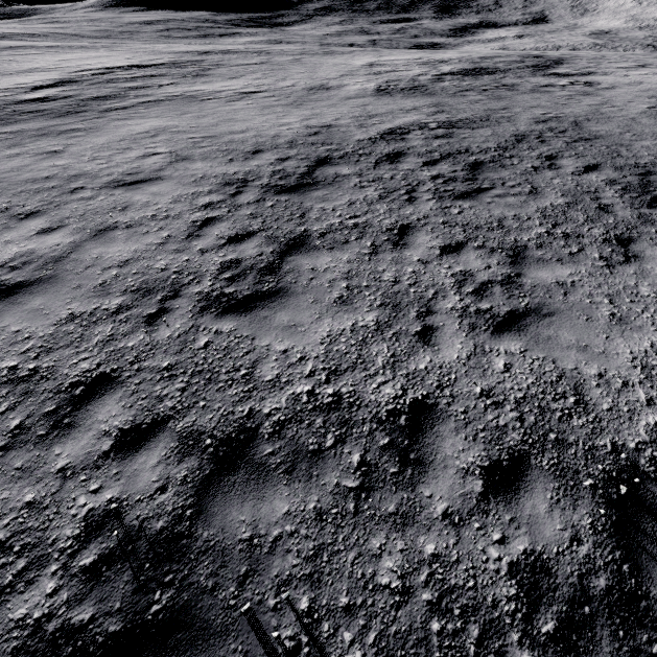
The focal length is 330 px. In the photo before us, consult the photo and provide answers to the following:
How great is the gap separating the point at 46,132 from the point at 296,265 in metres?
12.5

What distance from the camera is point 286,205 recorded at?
7.56 meters

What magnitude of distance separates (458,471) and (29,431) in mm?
4958

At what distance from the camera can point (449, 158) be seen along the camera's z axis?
366 inches

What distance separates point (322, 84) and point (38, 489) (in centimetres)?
2046

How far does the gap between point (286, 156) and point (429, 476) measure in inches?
363

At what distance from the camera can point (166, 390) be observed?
4.28m

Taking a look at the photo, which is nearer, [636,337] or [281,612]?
[281,612]

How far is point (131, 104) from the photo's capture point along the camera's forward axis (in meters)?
14.6

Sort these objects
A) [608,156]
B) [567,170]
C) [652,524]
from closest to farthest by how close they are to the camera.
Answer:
[652,524] → [567,170] → [608,156]

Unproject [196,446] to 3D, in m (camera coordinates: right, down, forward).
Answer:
(-1.49, 1.34, 3.80)

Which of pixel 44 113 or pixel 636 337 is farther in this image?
pixel 44 113

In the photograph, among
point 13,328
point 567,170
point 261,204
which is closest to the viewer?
point 13,328

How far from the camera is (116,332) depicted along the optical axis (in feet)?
16.4

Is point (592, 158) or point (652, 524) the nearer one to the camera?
point (652, 524)

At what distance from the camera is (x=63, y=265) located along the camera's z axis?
20.2 feet

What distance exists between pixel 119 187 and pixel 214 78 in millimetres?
15160

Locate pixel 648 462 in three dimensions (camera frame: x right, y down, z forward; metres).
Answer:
(3.42, 1.43, 3.57)

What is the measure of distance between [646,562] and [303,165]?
9651 millimetres

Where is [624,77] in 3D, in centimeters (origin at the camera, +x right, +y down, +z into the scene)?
(1575, -1336, 1777)

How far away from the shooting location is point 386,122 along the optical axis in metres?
11.8

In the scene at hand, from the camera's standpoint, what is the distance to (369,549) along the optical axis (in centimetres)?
316

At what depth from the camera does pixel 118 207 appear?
25.1 ft
